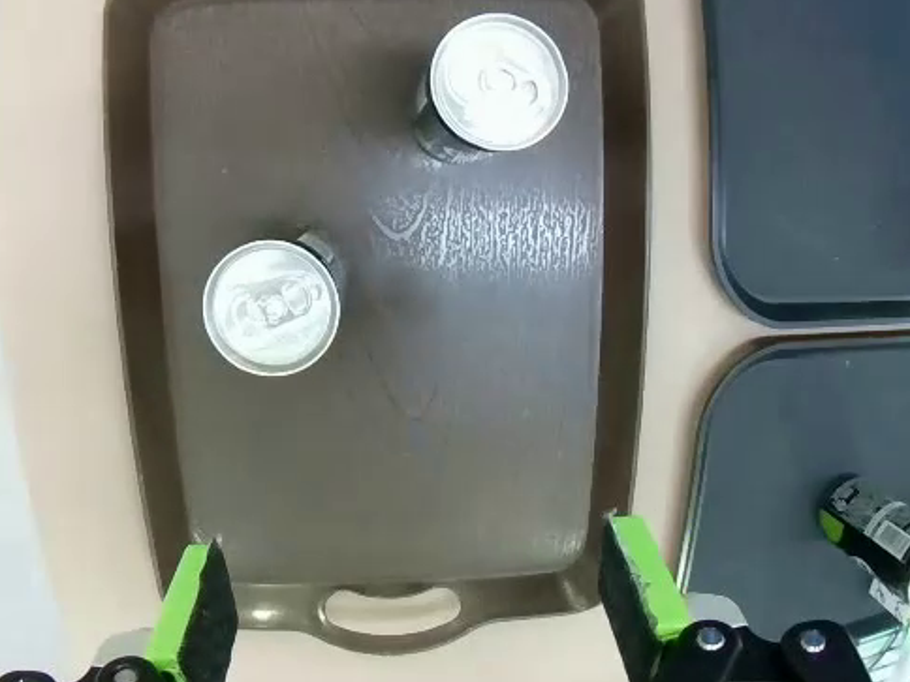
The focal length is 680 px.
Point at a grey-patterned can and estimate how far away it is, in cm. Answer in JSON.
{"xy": [271, 305], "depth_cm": 25.2}
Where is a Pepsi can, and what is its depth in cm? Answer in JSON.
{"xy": [499, 85], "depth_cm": 23.6}
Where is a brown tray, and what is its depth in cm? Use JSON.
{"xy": [371, 446], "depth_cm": 39.1}
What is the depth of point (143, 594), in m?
0.419
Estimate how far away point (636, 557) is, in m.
0.113
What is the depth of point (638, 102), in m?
0.336
